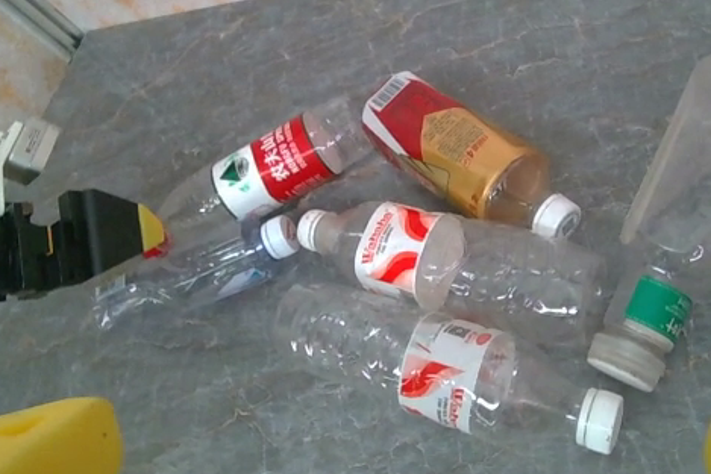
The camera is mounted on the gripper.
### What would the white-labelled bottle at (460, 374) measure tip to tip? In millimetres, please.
about 221 millimetres

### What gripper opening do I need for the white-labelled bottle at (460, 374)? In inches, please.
about 2.4 inches

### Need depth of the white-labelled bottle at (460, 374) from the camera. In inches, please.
about 13.1 inches

